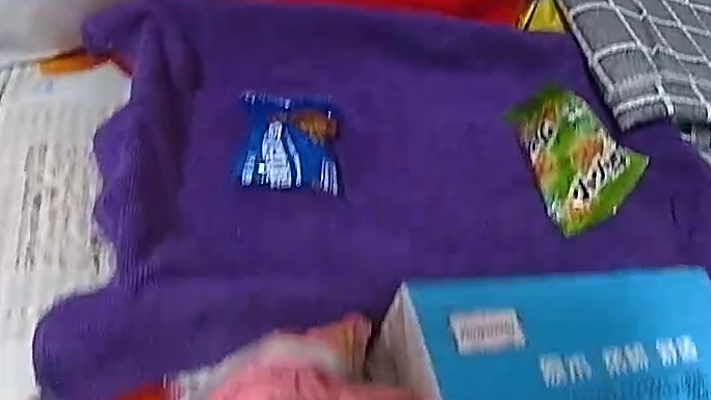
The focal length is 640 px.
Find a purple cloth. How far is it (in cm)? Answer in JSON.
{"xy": [376, 76], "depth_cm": 38.0}
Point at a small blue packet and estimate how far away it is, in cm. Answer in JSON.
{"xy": [288, 143], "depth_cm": 30.5}
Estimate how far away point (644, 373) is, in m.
0.223
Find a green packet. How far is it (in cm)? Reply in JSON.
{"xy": [574, 159], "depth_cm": 32.9}
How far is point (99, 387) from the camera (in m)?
0.224
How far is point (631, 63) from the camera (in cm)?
37.7
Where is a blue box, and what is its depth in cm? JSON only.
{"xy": [584, 378], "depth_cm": 21.5}
